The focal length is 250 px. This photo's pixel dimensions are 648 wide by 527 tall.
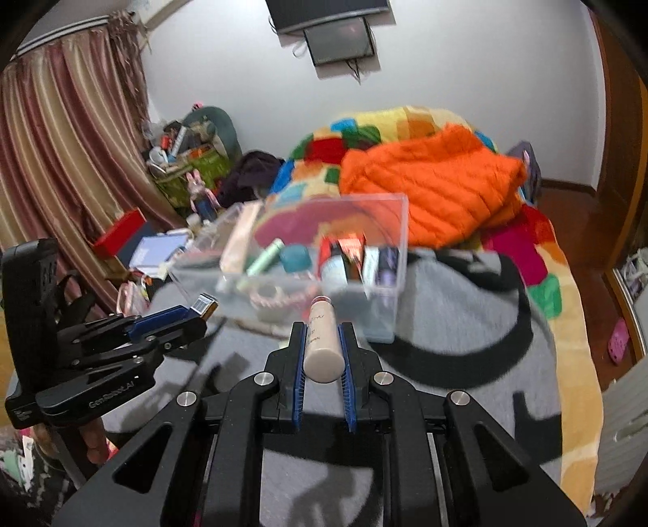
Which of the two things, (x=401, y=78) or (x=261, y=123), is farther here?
(x=261, y=123)

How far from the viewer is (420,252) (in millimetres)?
289

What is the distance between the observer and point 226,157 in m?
1.69

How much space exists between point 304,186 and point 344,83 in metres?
1.16

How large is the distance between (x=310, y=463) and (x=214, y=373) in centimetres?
13.5

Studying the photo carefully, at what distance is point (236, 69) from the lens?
1327mm

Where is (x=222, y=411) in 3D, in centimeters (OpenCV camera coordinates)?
(-3.0, 4.4, 6.5)

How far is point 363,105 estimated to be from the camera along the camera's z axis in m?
1.41

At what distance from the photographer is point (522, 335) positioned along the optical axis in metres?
0.17

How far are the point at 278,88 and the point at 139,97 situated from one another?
1268mm

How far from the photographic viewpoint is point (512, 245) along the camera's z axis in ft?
1.35

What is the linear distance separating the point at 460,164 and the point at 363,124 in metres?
0.46

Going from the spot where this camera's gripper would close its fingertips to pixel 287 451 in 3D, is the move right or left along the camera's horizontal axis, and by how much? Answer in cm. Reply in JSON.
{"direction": "left", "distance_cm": 2.5}

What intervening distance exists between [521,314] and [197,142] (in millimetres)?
2067

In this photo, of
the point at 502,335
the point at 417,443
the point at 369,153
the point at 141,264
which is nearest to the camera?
the point at 417,443

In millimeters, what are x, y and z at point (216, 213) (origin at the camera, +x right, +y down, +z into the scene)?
(-531, -287, 1207)

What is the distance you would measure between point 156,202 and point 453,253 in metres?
2.03

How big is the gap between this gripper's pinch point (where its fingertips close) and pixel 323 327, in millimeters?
23

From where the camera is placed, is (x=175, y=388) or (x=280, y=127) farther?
(x=280, y=127)

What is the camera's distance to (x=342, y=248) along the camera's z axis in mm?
302

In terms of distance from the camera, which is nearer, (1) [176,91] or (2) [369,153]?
(2) [369,153]

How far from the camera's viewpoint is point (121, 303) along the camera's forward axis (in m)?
0.64

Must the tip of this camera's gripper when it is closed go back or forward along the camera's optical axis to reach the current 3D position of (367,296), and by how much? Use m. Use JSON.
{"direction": "forward", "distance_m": 0.056}

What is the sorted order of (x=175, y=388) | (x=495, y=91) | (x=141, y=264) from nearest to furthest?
(x=175, y=388)
(x=141, y=264)
(x=495, y=91)

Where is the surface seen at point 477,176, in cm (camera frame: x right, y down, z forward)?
(33.2, -19.2, 41.9)

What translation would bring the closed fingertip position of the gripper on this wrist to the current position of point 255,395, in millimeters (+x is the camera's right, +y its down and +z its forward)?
(-21, 3, -60)

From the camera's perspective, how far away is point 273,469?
0.467 feet
